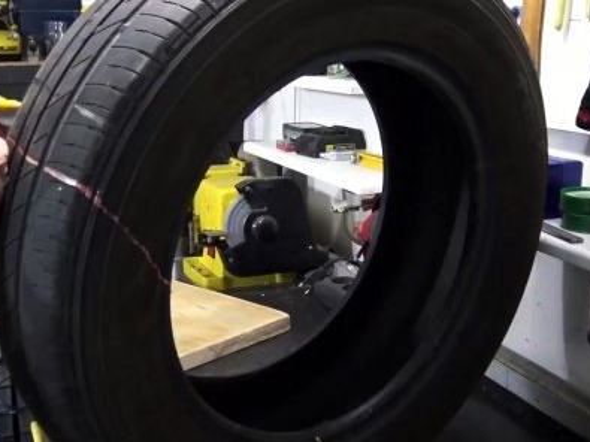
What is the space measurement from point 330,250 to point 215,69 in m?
1.32

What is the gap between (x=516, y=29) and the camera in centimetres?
81

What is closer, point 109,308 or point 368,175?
point 109,308

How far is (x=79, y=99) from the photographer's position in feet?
2.01

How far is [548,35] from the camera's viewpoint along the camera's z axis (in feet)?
4.37

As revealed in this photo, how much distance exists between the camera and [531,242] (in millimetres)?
877

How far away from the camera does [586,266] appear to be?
3.72ft

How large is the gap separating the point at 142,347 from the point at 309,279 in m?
1.04

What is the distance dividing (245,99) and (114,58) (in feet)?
0.34

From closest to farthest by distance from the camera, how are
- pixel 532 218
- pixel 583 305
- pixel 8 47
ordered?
1. pixel 532 218
2. pixel 583 305
3. pixel 8 47

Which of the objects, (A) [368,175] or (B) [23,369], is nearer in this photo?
(B) [23,369]

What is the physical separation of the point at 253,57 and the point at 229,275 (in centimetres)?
111

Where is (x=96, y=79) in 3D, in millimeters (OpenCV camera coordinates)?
(-143, -102, 615)

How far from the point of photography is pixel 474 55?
2.52ft

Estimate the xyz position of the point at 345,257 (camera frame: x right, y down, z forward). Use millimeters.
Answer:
(108, 79, 1870)

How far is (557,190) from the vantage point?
1.29 metres

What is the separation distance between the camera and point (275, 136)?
2.24m

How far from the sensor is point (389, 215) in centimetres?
102

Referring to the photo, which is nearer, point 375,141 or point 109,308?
point 109,308

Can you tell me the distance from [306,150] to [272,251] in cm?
25

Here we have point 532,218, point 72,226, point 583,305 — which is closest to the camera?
point 72,226

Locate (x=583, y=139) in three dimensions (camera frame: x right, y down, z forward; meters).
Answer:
(0.43, -0.12, 1.31)

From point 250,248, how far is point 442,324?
793 mm
